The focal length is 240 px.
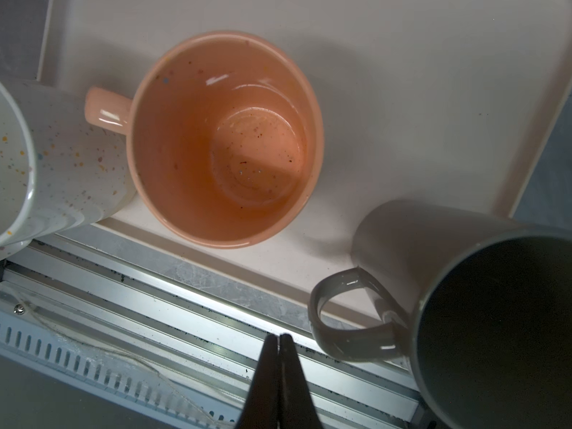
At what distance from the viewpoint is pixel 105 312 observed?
233 millimetres

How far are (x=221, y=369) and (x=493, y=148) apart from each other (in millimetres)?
288

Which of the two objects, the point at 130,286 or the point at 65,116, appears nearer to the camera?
the point at 65,116

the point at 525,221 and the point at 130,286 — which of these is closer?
the point at 525,221

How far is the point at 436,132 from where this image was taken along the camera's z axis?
0.188 metres

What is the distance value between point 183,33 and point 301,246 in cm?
18.8

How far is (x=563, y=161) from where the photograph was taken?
18.8 cm

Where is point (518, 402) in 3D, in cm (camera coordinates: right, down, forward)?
(10.0, 7.6, 11.1)

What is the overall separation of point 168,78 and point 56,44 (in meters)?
0.170

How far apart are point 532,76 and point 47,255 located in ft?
1.407

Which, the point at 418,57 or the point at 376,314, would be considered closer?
the point at 418,57

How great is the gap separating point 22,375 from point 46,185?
0.854 feet

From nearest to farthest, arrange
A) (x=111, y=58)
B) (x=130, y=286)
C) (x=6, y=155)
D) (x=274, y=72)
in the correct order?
(x=274, y=72)
(x=6, y=155)
(x=111, y=58)
(x=130, y=286)

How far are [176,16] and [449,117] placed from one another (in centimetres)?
22.4

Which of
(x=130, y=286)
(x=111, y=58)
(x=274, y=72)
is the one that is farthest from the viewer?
(x=130, y=286)

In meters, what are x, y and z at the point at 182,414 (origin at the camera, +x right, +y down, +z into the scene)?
(-0.102, 0.183, 0.241)

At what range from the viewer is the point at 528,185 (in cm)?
19.2

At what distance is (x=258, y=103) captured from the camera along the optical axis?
182mm

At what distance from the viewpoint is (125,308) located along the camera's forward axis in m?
0.231

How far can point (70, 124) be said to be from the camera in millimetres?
130

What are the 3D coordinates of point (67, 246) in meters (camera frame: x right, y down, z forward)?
(-0.207, 0.029, 0.224)

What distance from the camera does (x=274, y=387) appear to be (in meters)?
0.069

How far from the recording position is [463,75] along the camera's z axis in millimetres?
181
